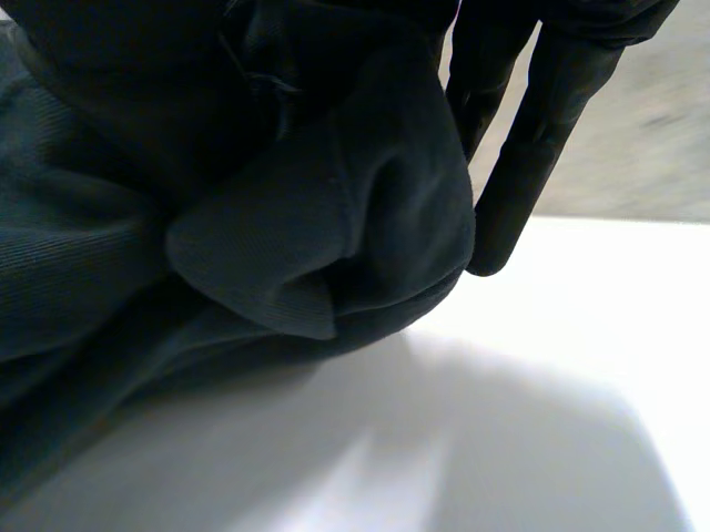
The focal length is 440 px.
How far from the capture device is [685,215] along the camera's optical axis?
475mm

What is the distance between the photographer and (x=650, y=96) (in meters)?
0.46

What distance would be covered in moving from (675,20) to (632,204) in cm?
18.5

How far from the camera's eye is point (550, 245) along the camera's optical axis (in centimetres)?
38.6

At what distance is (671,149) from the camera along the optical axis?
1.517 feet

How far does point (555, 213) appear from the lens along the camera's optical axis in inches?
20.64

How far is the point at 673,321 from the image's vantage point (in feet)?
0.76

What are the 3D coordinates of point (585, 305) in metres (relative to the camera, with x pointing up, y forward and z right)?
(-0.025, 0.253, 0.136)

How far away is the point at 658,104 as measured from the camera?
45.5 centimetres

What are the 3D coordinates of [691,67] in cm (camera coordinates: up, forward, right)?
(19.7, 43.7, 34.3)

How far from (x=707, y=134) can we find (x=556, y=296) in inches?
13.34

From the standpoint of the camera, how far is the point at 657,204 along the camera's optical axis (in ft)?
1.58

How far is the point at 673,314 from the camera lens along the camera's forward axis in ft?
0.79

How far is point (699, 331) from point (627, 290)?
0.06m

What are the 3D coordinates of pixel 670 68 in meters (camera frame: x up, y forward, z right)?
(0.199, 0.443, 0.327)
